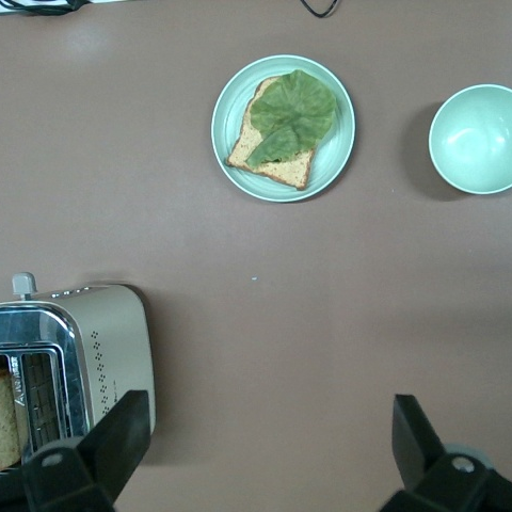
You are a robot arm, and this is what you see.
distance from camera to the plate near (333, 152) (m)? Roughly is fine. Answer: 0.57 m
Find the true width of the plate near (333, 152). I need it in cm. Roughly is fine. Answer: 20 cm
